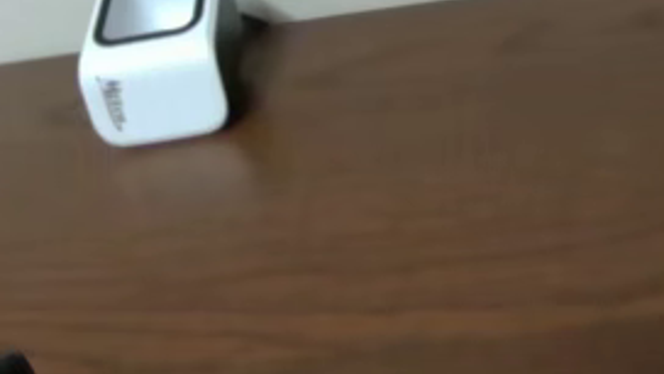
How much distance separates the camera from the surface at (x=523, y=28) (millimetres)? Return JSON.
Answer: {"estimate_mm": 540}
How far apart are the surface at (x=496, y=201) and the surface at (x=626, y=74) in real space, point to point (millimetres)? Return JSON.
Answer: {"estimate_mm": 137}
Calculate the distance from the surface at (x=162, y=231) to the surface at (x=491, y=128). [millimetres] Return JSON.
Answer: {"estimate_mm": 191}
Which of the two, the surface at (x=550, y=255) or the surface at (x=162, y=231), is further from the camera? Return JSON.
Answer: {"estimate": "surface at (x=162, y=231)"}
